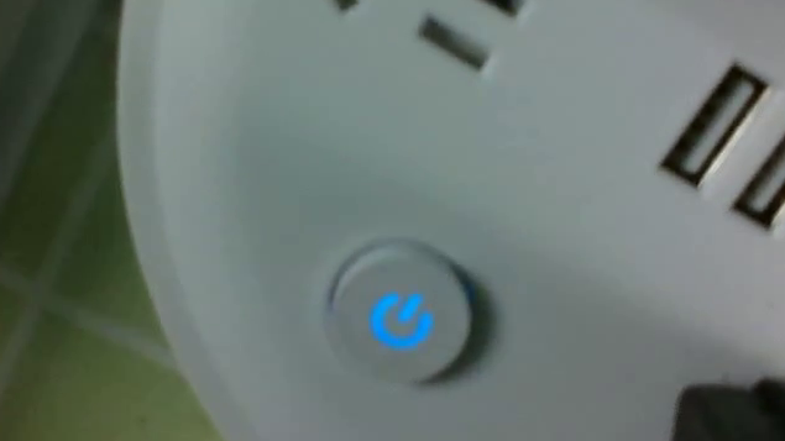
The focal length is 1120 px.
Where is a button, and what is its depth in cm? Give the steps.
Position in the image: (398, 324)
Edges: (333, 292), (468, 331)
Apparent span = sqrt((468 - 333)^2 + (331 - 292)^2) = 141 px
Real span ≈ 1.5 cm
Depth = focal length * real span / apparent span = 1120 * 1.5 / 141 = 11.9 cm
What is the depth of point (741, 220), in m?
0.118
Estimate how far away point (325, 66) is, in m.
0.116
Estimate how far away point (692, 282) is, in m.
0.120
